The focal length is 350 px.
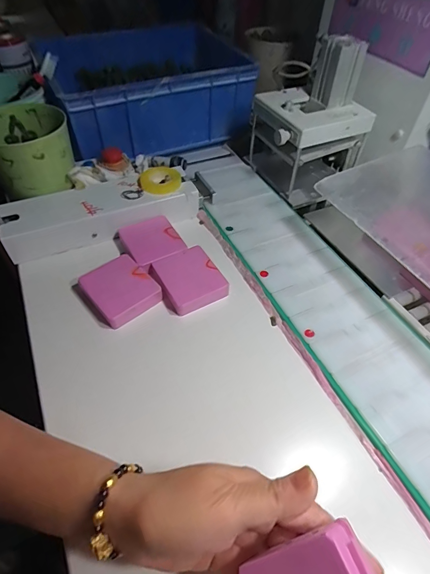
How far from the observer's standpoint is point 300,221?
508 mm

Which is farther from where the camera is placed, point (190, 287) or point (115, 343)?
point (115, 343)

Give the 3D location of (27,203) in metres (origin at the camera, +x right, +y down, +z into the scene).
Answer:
(-0.246, -0.110, 0.461)

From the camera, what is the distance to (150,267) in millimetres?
436

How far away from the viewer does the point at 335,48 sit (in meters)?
0.468

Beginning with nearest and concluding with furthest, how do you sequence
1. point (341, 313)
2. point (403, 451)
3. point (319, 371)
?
1. point (403, 451)
2. point (319, 371)
3. point (341, 313)

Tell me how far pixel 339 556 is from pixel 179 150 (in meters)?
0.610

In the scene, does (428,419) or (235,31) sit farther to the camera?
(235,31)

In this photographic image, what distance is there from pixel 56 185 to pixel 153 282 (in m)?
0.214

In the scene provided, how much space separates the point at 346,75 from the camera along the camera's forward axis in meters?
0.485

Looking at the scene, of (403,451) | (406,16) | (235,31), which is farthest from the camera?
(235,31)

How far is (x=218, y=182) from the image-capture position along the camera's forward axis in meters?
0.570

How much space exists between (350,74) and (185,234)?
320 mm

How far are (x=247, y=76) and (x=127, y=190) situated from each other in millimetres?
309

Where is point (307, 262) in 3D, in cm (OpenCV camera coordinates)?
(11.9, -3.1, 45.2)

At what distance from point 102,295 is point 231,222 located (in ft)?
0.709

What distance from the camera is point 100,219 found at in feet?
1.495

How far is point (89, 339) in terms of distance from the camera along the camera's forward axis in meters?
0.481

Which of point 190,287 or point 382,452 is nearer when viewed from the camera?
point 382,452

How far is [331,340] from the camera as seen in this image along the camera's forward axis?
0.379 m

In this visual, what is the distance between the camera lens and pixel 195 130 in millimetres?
631

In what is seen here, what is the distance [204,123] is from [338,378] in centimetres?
49.4

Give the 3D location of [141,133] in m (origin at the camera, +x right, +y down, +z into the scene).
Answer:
(-0.125, -0.261, 0.597)
